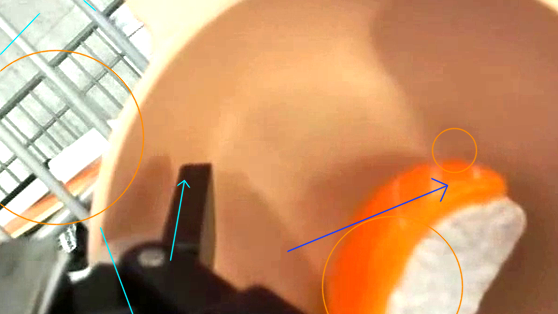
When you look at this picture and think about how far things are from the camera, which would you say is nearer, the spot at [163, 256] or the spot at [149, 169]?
the spot at [163, 256]
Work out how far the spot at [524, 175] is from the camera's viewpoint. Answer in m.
0.174m
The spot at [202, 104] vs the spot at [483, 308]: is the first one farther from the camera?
no
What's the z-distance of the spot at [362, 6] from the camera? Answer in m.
0.153m
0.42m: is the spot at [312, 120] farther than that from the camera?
no
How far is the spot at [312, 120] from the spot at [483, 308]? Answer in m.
0.068m
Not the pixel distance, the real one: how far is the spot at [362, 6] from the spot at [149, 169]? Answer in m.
0.060m
